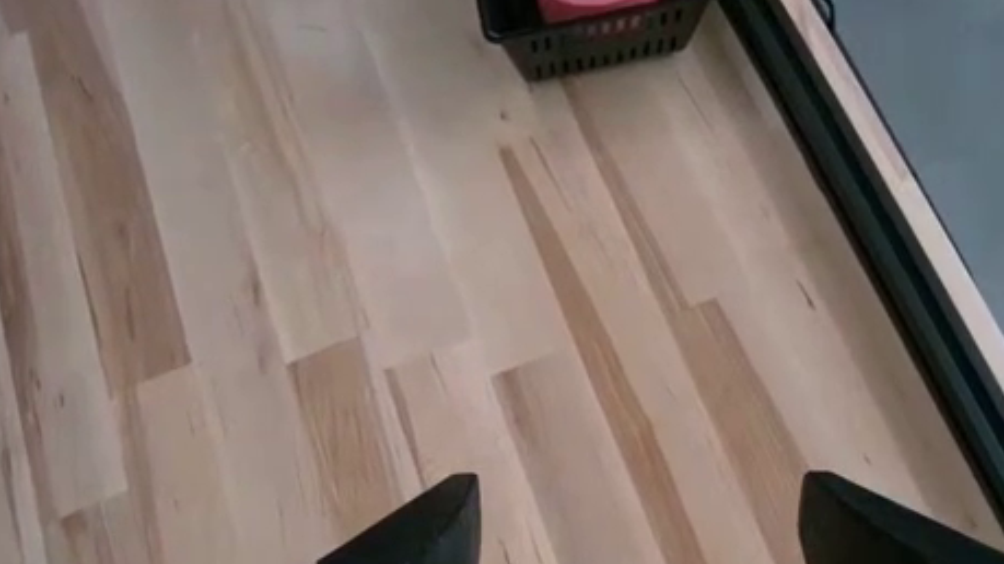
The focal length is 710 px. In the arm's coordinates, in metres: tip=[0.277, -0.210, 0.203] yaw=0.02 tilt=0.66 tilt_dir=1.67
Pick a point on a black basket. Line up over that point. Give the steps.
Black basket: pixel (593, 27)
Spot straight below the gripper: (638, 560)
Error right in the picture ≈ -0.015 m
Error up in the picture ≈ 0.239 m
Picture right, in the arm's axes = (cos(yaw), sin(yaw)) = (cos(0.02), sin(0.02)) = (1.000, 0.020)
Picture up, in the arm's axes = (-sin(yaw), cos(yaw)) = (-0.020, 1.000)
Move = error right × picture right + error up × picture up = -0.015 × (1.000, 0.020) + 0.239 × (-0.020, 1.000) = (-0.020, 0.239) m
New position = tip + move = (0.277, -0.210) + (-0.020, 0.239) = (0.257, 0.029) m
Length of the move = √((-0.020)² + 0.239²) = 0.240 m
Lined up already (within 0.02 m)? 0.240 ≥ 0.02, so no
